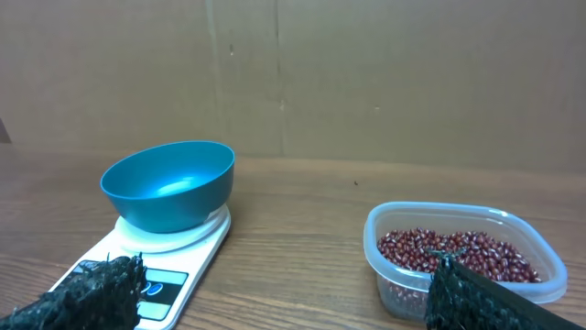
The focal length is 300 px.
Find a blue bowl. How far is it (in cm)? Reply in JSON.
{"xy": [168, 184], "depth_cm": 45.2}
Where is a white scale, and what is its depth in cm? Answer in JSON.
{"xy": [178, 252], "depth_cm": 35.0}
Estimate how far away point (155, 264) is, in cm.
33.6
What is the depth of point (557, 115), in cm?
50.4
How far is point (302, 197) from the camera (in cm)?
49.7
